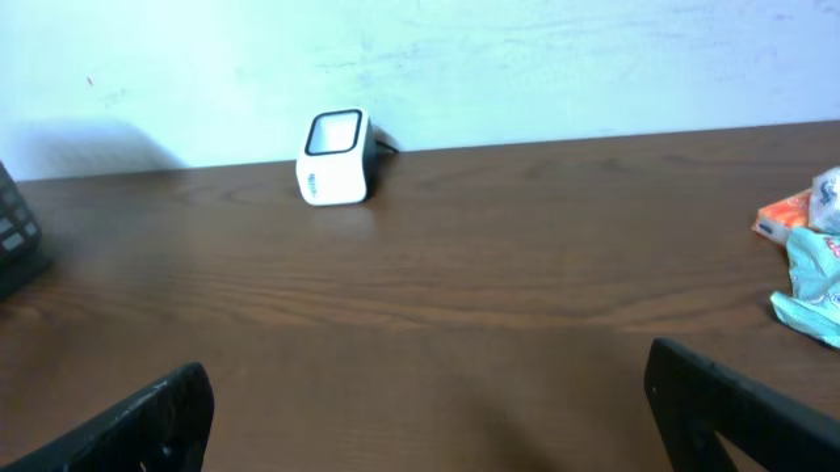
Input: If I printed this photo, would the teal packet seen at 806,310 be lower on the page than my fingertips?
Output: no
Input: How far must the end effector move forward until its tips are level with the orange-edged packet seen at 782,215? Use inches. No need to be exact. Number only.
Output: 10
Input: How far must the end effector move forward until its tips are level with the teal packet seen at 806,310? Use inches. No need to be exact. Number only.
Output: 6
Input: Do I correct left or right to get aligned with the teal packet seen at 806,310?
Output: right
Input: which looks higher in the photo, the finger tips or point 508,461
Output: the finger tips
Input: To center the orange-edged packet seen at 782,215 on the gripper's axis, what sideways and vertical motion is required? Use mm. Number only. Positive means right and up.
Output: [+304, -61]
